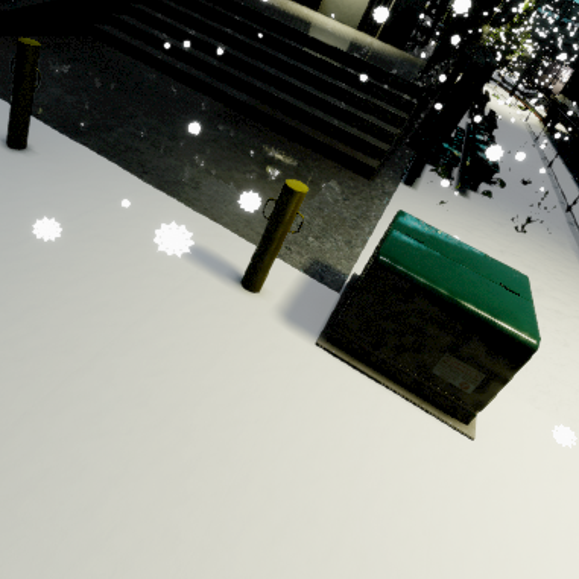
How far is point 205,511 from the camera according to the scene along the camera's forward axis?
9.63ft

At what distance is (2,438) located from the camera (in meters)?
2.73

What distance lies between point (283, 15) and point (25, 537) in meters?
12.1

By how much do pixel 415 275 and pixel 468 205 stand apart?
22.7ft

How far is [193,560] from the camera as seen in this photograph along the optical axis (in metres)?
2.72

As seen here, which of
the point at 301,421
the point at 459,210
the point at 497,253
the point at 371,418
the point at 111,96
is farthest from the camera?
the point at 459,210

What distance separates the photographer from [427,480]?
383 centimetres

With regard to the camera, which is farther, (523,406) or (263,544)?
(523,406)

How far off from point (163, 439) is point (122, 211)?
2.61 metres

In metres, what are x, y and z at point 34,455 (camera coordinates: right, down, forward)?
(-1.43, 0.91, 2.73)

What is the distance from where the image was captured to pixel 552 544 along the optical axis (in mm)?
3869

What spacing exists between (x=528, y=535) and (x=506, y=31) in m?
70.5

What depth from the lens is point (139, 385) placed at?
3368mm

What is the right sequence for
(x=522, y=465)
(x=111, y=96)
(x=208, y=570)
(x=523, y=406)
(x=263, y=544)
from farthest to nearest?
(x=111, y=96) > (x=523, y=406) > (x=522, y=465) > (x=263, y=544) > (x=208, y=570)

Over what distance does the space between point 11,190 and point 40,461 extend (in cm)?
283

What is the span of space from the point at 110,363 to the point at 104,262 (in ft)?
3.72

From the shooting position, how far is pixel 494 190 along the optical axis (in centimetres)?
1197

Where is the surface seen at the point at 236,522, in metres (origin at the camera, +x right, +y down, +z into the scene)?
(-0.32, 1.32, 2.97)

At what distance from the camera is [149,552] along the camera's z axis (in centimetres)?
264

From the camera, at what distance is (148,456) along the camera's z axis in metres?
3.02

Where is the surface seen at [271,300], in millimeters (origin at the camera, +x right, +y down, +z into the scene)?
(-191, 79, 4717)

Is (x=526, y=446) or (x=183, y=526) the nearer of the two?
(x=183, y=526)

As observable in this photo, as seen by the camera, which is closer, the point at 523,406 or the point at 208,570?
the point at 208,570
